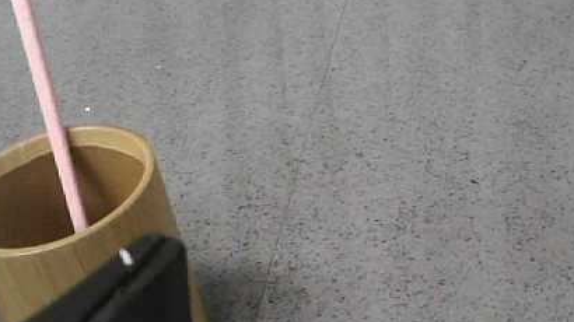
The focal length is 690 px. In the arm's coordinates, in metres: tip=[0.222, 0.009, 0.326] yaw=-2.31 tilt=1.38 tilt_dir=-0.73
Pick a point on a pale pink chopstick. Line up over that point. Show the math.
Pale pink chopstick: at (39, 84)
Where the gripper would land: below the image
Offset right in the image ≈ -0.161 m
Offset up in the image ≈ 0.179 m
Image right, in the arm's axes = (cos(yaw), sin(yaw)) = (cos(-2.31), sin(-2.31)) = (-0.674, -0.739)
Image up, in the arm's axes = (-sin(yaw), cos(yaw)) = (0.739, -0.674)
Move = offset right × image right + offset up × image up = -0.161 × (-0.674, -0.739) + 0.179 × (0.739, -0.674) = (0.241, -0.002) m
Goal = tip + move = (0.222, 0.009) + (0.241, -0.002) = (0.463, 0.007) m
Length of the move = √(0.241² + (-0.002)²) = 0.241 m
Lined up before the move (within 0.02 m)? 0.241 ≥ 0.02, so no
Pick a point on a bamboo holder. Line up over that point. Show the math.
Bamboo holder: at (69, 252)
Where the gripper would land: below the image
Offset right in the image ≈ -0.131 m
Offset up in the image ≈ 0.107 m
Image right, in the arm's axes = (cos(yaw), sin(yaw)) = (cos(-2.31), sin(-2.31)) = (-0.674, -0.739)
Image up, in the arm's axes = (-sin(yaw), cos(yaw)) = (0.739, -0.674)
Move = offset right × image right + offset up × image up = -0.131 × (-0.674, -0.739) + 0.107 × (0.739, -0.674) = (0.167, 0.025) m
Goal = tip + move = (0.222, 0.009) + (0.167, 0.025) = (0.389, 0.034) m
Length of the move = √(0.167² + 0.025²) = 0.169 m
Lined up before the move (within 0.02 m)? 0.169 ≥ 0.02, so no
